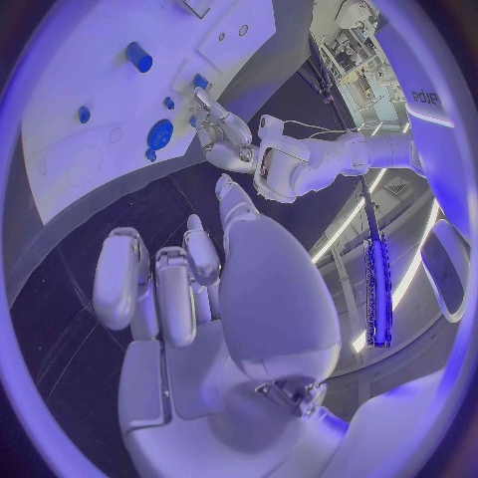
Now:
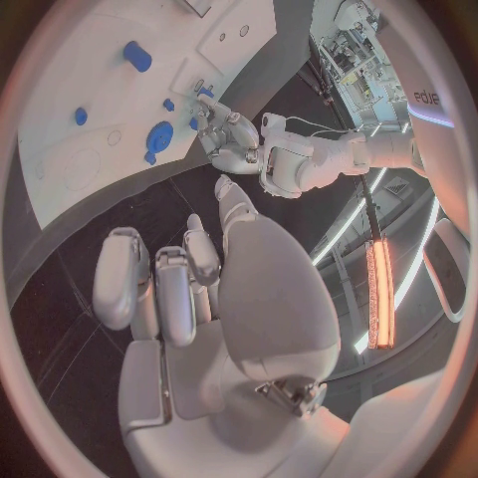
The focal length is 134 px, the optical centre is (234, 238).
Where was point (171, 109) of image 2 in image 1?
[171, 107]
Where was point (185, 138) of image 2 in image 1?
[185, 136]
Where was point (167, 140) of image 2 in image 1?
[167, 138]
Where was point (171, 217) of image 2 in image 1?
[171, 214]
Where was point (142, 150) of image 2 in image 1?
[143, 147]
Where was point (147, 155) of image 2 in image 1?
[148, 152]
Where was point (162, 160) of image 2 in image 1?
[162, 157]
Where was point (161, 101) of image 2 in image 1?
[162, 99]
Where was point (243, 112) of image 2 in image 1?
[240, 110]
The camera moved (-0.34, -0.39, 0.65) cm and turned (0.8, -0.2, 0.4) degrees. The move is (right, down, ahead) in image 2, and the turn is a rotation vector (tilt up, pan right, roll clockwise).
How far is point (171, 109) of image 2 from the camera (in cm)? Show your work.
Same point in image 1: (171, 107)
Lens distortion: too large to triangulate
Depth by eye ≈ 17.4 cm
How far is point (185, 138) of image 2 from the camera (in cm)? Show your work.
Same point in image 1: (185, 136)
Lens distortion: too large to triangulate
Depth by eye ≈ 31.5 cm
